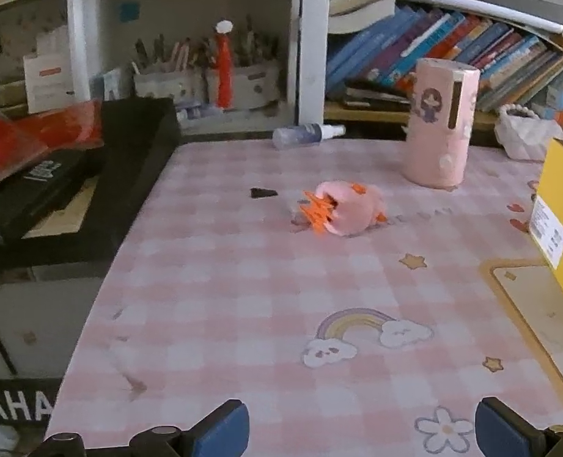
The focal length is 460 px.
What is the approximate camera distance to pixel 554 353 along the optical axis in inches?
12.10

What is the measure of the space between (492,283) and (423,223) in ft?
0.392

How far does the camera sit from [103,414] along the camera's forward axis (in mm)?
276

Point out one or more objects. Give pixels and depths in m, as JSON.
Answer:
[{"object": "pink plush toy", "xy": [348, 208], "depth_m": 0.440}]

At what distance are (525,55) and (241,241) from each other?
0.665 metres

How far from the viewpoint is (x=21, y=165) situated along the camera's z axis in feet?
1.817

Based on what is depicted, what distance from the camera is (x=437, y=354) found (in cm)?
31.5

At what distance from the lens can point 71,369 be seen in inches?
12.26

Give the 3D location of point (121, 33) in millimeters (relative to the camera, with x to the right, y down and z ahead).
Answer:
(-361, -431, 901)

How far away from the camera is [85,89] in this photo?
774 mm

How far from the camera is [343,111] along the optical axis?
0.744 m

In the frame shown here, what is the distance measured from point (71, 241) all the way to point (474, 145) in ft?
2.266

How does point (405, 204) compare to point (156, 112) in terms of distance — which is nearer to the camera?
point (405, 204)

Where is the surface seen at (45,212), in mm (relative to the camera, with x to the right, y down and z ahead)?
(-283, -28, 495)

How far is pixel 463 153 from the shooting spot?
0.558 metres

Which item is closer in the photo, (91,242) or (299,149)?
(91,242)

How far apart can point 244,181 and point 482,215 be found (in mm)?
300

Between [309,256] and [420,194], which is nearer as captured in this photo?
[309,256]
